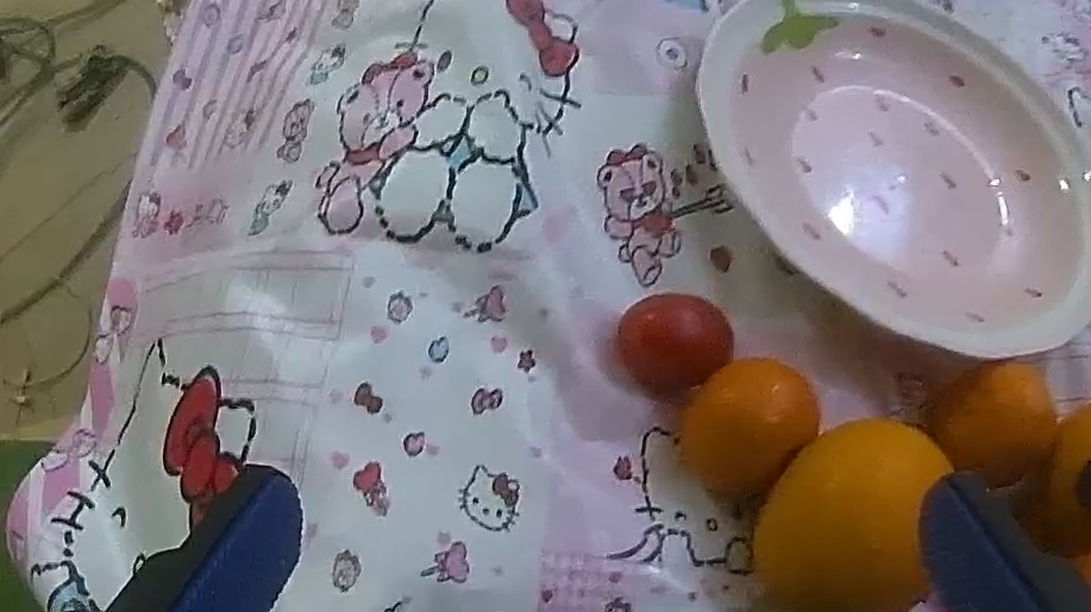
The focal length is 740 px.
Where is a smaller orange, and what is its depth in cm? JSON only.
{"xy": [752, 417], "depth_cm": 20.4}
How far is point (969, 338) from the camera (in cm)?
23.1
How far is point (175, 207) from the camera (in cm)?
27.5
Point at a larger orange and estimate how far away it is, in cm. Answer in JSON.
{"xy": [838, 530], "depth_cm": 17.9}
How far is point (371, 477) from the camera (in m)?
0.194
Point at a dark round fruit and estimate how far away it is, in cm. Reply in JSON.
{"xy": [672, 336], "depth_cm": 22.0}
